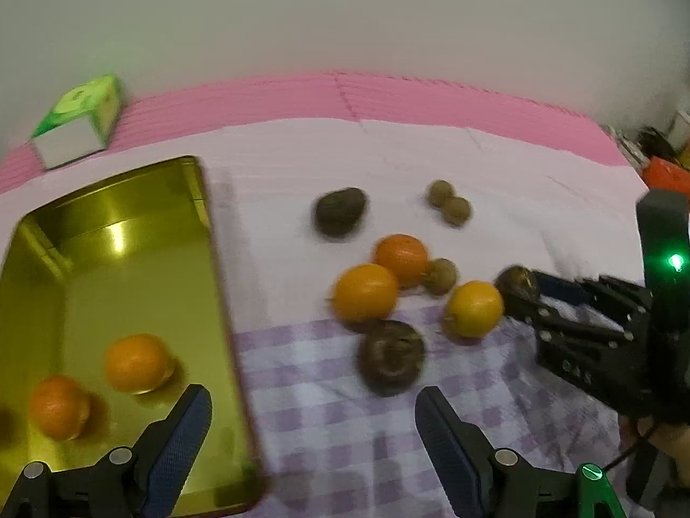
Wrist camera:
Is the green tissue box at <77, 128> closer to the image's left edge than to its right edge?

Yes.

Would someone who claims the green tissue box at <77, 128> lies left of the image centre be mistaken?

No.

